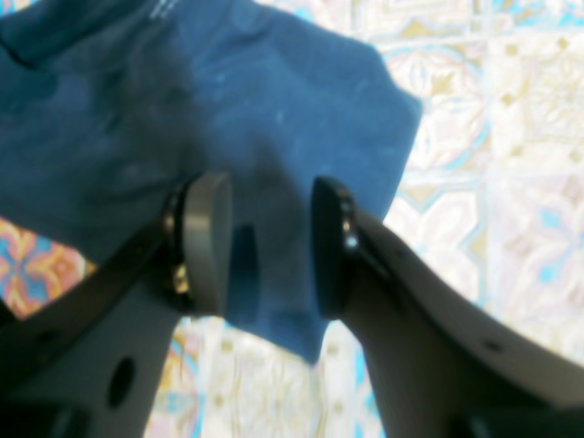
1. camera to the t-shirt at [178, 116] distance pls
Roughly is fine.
0.20 metres or so.
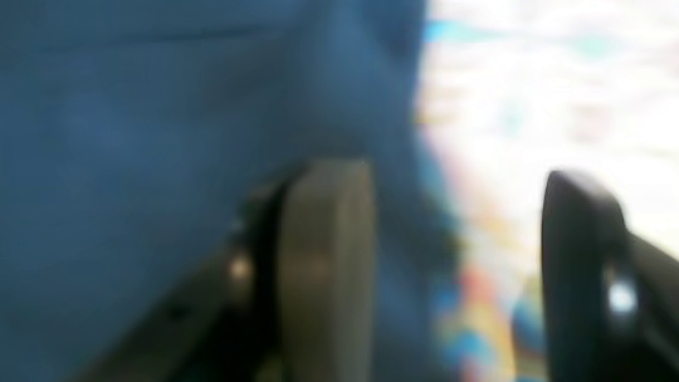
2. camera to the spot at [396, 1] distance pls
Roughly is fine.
0.23 metres or so.
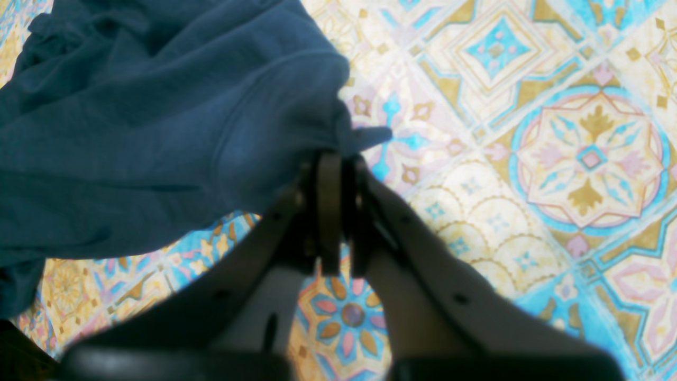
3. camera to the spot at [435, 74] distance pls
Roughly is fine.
0.20 metres or so.
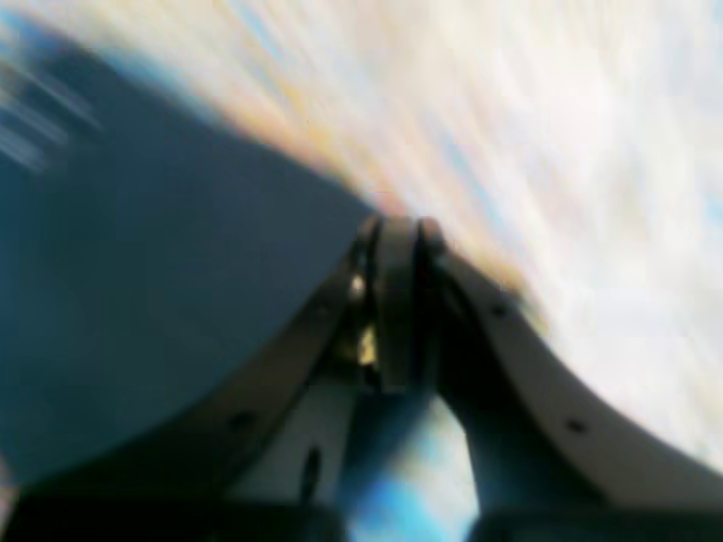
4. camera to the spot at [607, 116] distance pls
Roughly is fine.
0.14 metres or so.
